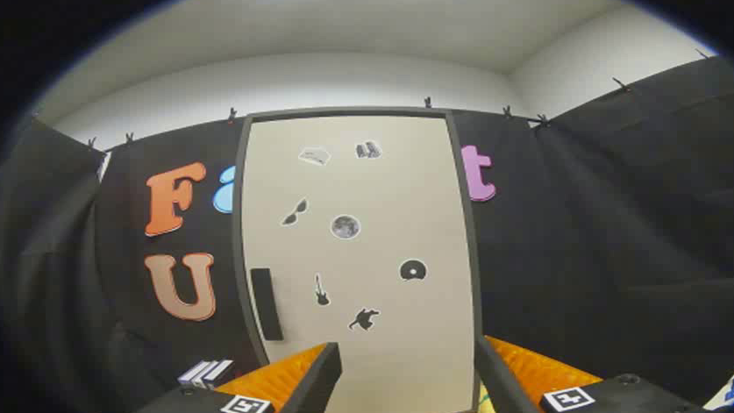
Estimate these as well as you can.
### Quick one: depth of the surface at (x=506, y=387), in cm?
7.6 centimetres.

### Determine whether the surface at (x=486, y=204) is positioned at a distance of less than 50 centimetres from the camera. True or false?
False.

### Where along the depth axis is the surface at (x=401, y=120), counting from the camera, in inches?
20.8 inches.

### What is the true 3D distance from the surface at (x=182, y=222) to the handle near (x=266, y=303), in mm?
763 millimetres.

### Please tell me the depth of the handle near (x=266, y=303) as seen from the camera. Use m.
0.394 metres.

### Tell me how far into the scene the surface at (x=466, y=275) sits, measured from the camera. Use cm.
44.8 centimetres.

